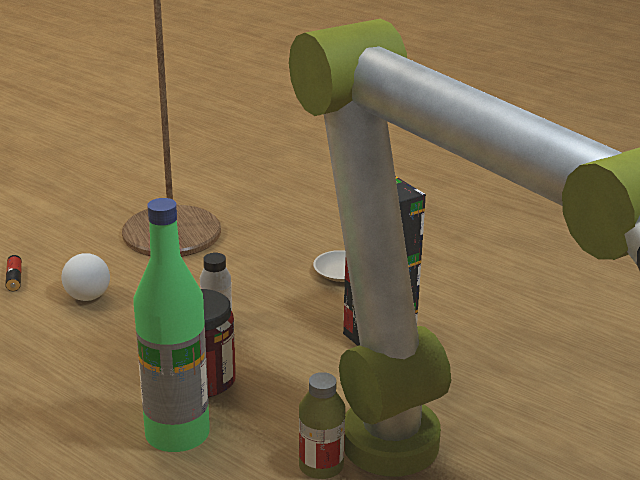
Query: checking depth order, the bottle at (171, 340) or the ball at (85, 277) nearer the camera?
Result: The bottle
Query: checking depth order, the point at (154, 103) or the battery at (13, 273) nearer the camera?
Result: The battery at (13, 273)
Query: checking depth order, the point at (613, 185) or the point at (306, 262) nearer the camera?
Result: The point at (613, 185)
